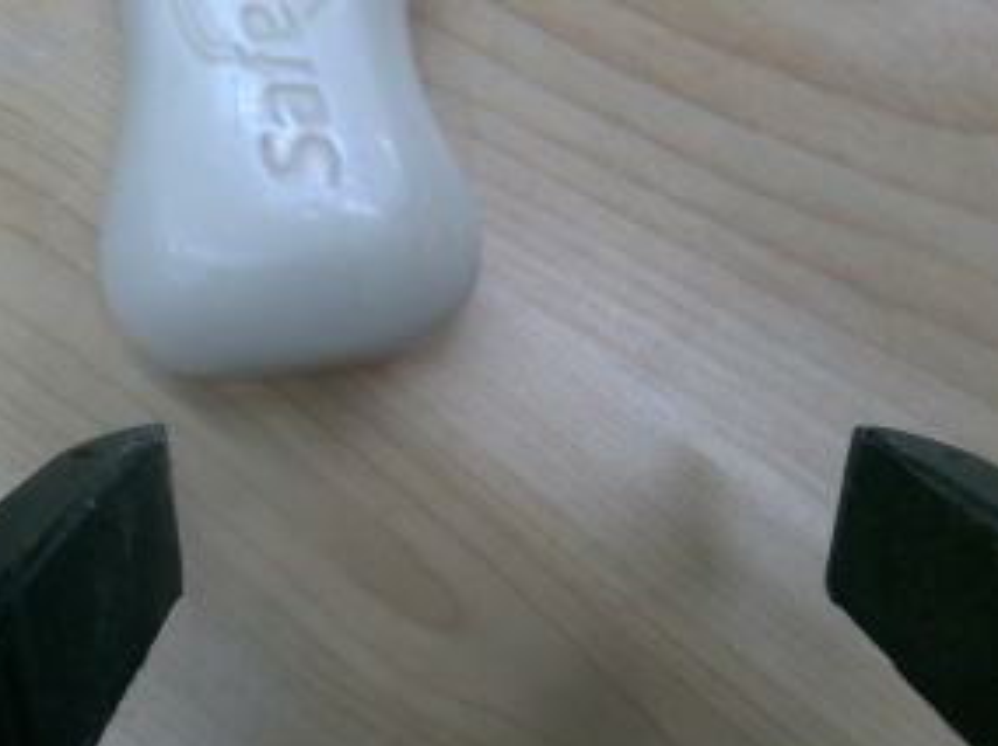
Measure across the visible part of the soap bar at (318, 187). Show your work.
True size ≈ 4.5 cm
Opposite edges: (113, 187), (467, 187)
Size in pixels = 467 − 113 = 354 px
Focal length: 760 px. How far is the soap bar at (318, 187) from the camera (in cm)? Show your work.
Distance = focal length × true size / size in pixels = 760 × 4.5 / 354 = 9.7 cm
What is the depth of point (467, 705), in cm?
11.6
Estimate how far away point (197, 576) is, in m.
0.12
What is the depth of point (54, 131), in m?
0.12
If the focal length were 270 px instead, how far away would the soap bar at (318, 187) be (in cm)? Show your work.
Distance = focal length × true size / size in pixels = 270 × 4.5 / 354 = 3.4 cm
